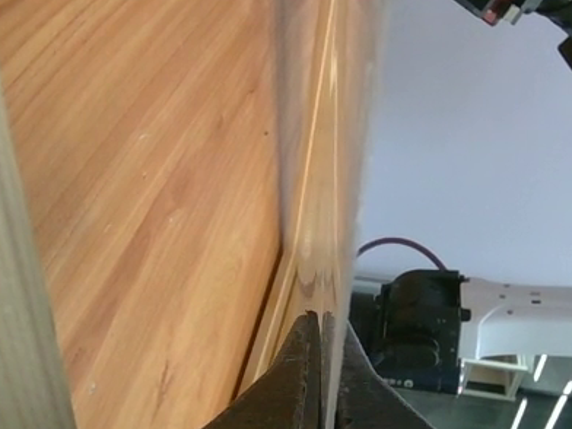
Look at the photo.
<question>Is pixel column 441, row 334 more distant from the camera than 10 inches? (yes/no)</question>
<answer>Yes</answer>
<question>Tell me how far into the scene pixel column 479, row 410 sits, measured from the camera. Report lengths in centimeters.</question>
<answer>Depth: 469.6 centimeters.</answer>
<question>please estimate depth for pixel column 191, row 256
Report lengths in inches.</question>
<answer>Around 10.0 inches.</answer>
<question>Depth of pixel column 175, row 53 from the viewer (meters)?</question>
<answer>About 0.213 meters from the camera.</answer>
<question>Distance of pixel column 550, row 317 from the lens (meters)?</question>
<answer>I'd say 0.532 meters.</answer>
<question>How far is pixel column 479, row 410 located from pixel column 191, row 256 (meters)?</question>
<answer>It's about 4.933 meters.</answer>
